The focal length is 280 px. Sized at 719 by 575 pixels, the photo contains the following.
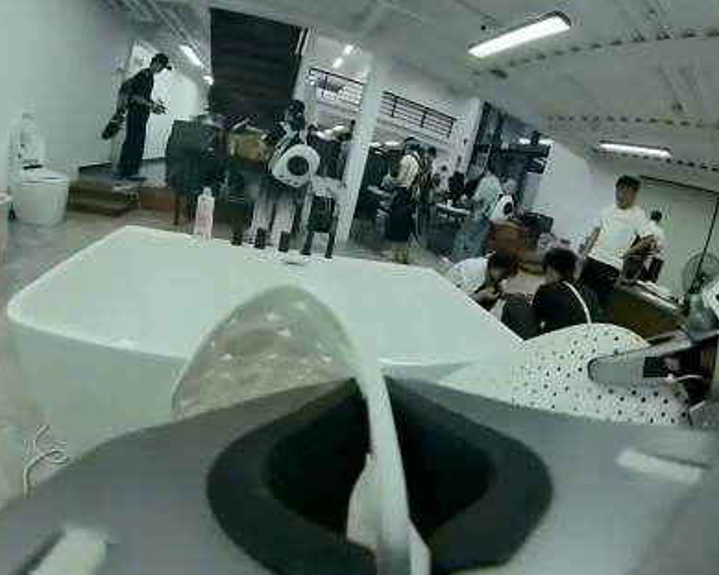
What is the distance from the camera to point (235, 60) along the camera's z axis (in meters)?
3.267

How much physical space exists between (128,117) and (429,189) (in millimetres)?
4449

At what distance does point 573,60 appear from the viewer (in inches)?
80.18

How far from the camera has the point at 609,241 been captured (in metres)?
2.215

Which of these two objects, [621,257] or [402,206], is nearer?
[621,257]

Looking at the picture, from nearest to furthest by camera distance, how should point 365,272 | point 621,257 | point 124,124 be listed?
1. point 365,272
2. point 621,257
3. point 124,124

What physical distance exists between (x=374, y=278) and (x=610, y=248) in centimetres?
267.5

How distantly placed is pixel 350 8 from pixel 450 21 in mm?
1244

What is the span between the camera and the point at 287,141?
2.130 metres

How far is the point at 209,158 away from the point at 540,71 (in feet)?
14.260

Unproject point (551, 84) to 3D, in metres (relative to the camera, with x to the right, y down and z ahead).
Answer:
(2.760, -2.823, 2.803)

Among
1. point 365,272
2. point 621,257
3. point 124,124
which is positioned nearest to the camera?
point 365,272

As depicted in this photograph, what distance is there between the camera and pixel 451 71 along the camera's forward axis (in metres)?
3.303

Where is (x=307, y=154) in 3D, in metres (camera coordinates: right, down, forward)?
(-0.427, -1.058, 2.051)

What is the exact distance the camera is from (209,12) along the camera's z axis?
7.911 ft

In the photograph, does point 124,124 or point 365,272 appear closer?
point 365,272

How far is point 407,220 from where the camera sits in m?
3.336

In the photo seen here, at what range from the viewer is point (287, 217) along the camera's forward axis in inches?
97.14

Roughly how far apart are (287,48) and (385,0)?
2062 millimetres

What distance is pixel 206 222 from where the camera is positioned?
105.0 cm

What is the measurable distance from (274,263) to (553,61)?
12.834ft

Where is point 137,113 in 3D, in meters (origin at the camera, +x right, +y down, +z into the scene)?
(-3.310, -2.400, 2.980)
